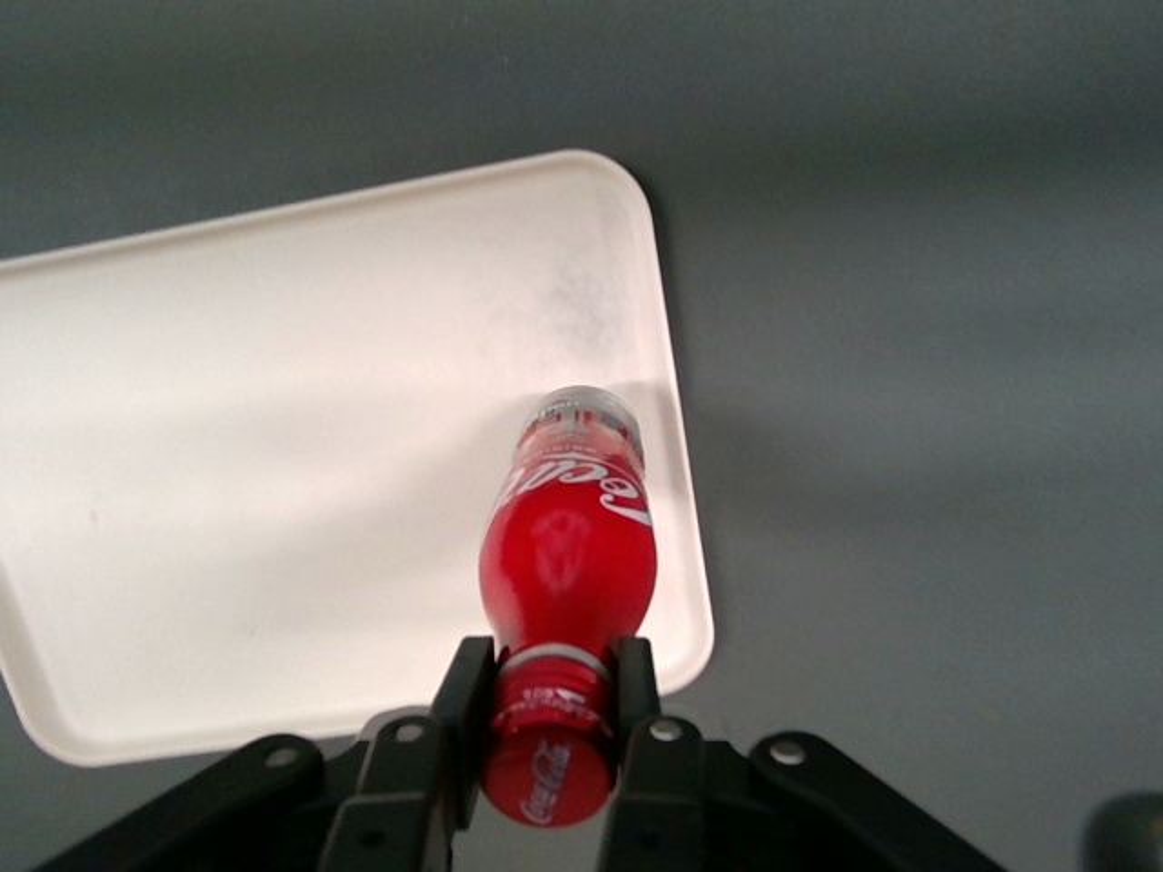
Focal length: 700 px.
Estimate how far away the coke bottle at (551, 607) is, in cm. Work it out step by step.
Physical span ≈ 4.2 cm
Edge pixels: (484, 607), (647, 607)
Span in the image = 647 − 484 = 163 px
Distance from the camera = focal length × physical span / span in the image = 700 × 4.2 / 163 = 18.0 cm
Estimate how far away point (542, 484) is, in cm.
19.7
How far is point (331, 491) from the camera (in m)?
0.352
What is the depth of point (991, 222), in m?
0.312
